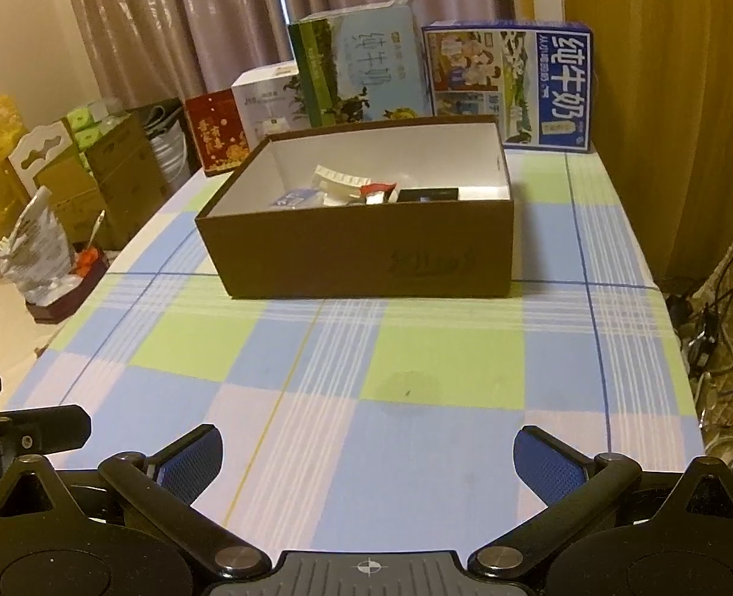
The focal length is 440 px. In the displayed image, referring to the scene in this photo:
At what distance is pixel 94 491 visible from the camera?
7.0 centimetres

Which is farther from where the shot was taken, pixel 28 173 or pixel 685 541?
pixel 28 173

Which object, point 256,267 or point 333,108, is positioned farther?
point 333,108

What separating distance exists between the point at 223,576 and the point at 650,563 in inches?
2.41

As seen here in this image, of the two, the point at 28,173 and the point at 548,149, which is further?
the point at 28,173

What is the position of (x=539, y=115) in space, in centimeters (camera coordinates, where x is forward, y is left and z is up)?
(67.3, -29.0, 31.2)

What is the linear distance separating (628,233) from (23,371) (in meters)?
1.377

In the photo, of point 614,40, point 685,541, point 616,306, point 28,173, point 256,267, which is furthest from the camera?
point 28,173

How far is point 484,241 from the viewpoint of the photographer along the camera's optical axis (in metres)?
0.421

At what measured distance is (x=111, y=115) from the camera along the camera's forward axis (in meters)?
1.375

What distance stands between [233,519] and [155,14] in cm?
188.9

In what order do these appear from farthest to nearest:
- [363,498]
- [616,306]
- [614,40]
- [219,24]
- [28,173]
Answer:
[219,24] → [28,173] → [614,40] → [616,306] → [363,498]

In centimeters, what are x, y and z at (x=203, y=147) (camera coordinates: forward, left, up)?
(80.8, 32.0, 29.9)

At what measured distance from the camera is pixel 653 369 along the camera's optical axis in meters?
0.355

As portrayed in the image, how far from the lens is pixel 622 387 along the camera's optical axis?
349mm

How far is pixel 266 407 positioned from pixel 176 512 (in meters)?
0.352

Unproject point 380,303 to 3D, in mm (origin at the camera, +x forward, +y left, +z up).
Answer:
(491, -15, -6)

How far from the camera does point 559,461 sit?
9.5 centimetres

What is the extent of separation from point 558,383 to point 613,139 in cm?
62.9

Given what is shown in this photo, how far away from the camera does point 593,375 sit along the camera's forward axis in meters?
0.366

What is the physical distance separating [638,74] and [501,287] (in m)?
0.580

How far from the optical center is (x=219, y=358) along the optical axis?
0.465m

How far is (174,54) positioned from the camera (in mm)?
1509
